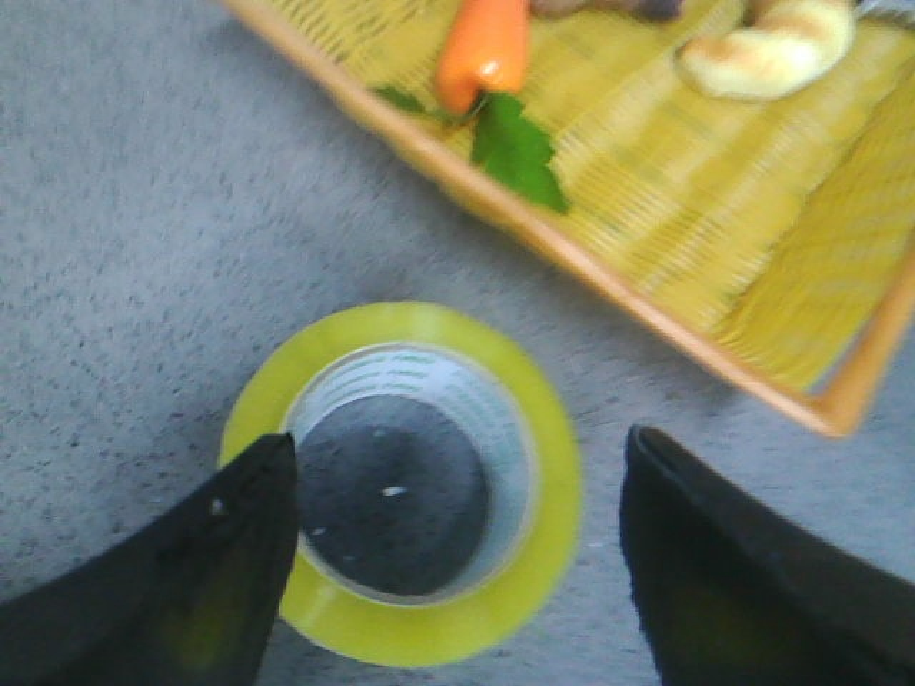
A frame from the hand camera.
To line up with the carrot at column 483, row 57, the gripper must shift right.
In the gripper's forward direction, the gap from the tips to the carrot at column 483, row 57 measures 0.229 meters.
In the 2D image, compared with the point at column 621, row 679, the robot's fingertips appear higher.
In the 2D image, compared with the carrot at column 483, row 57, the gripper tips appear lower.
